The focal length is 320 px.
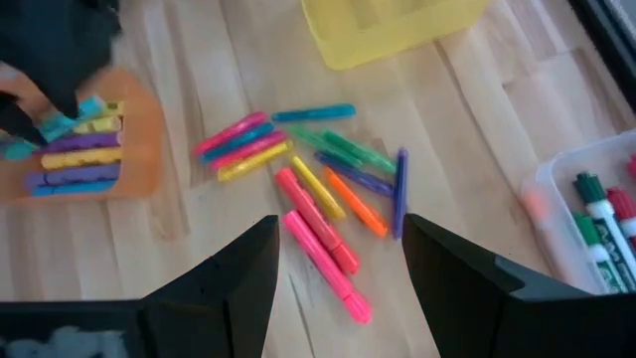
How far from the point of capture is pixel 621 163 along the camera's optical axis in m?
0.29

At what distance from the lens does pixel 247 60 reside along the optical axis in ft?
1.21

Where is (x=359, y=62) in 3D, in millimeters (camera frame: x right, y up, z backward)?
(46, 121, -343)

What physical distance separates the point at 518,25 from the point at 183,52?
37.3cm

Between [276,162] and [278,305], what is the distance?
0.467 ft

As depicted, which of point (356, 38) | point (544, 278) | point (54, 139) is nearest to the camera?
point (544, 278)

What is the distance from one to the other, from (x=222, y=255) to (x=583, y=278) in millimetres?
296

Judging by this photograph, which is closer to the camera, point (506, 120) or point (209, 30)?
point (506, 120)

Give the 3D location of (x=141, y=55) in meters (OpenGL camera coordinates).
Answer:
(-0.212, 0.147, -0.390)

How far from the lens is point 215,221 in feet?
1.10

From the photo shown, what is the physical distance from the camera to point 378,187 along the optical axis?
1.039 feet

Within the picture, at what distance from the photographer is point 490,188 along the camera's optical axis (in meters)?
0.31

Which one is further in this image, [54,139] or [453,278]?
[54,139]

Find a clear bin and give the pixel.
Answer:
(586, 210)

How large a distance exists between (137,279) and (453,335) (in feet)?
1.13

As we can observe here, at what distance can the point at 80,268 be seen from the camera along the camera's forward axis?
0.35 metres

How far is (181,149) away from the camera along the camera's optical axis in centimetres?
35.8

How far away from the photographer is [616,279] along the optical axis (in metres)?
0.26
